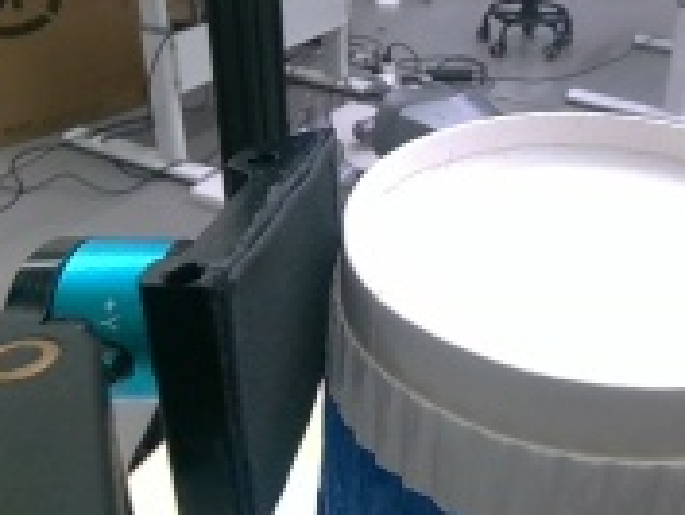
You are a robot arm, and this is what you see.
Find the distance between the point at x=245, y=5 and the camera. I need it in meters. 1.206 meters
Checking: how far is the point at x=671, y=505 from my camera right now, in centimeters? 6.9 centimeters
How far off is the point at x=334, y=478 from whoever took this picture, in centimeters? 9.4 centimeters
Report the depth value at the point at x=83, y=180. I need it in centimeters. 225.3 centimeters
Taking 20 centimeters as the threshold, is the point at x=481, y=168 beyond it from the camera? no
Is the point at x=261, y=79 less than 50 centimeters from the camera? no
